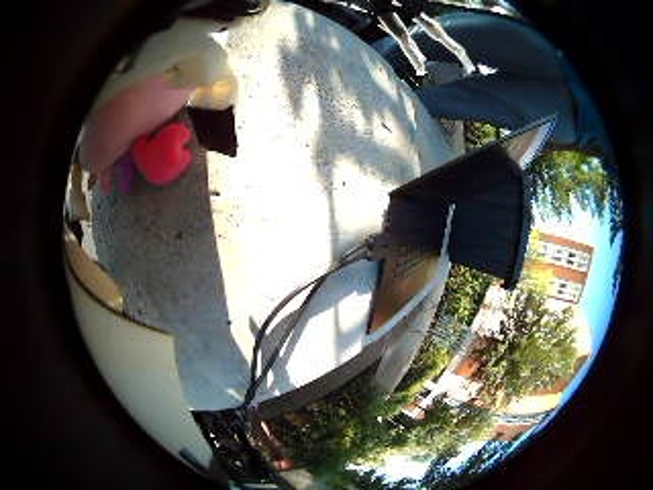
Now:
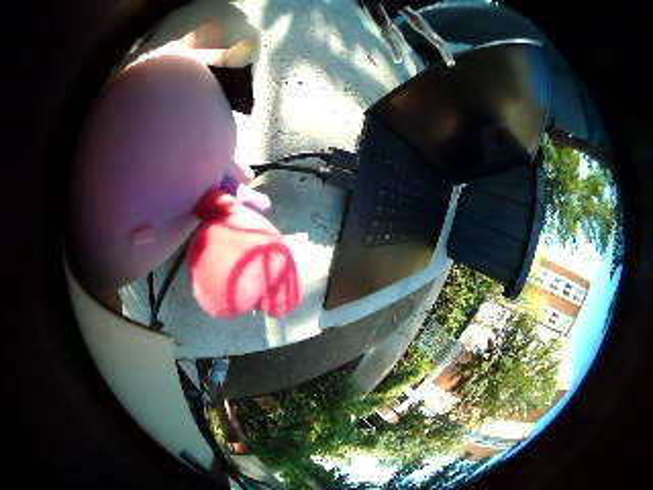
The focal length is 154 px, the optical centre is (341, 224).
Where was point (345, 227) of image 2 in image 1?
[381, 279]
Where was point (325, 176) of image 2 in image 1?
[370, 257]
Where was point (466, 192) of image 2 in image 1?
[458, 207]
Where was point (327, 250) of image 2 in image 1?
[368, 296]
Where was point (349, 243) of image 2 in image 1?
[384, 287]
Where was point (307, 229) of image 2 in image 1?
[356, 288]
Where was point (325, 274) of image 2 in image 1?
[366, 312]
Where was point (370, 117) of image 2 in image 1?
[393, 197]
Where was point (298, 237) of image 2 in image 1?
[351, 296]
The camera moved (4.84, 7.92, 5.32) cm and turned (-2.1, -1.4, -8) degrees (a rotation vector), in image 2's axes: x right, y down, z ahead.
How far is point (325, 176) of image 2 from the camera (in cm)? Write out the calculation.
In image 1: (370, 257)
Lens distortion: small
Without the rotation = (370, 257) rotated by (2.1, 1.4, 8) degrees = (369, 255)
Disparity in y = 255 - 176 = 79 px
Pixels from centre = 255 - 224 = 31 px
Depth = (focal length · move down - pixels from centre · move ahead) / disparity = (154 · 7.92 - 31 · 5.32) / 79 = (1219.68 - 164.92) / 79 = 1054.76 / 79 = 13.4 cm
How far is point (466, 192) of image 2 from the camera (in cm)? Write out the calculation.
In image 1: (458, 207)
Lens distortion: too large to triangulate
Estimated depth ≈ 44.8 cm
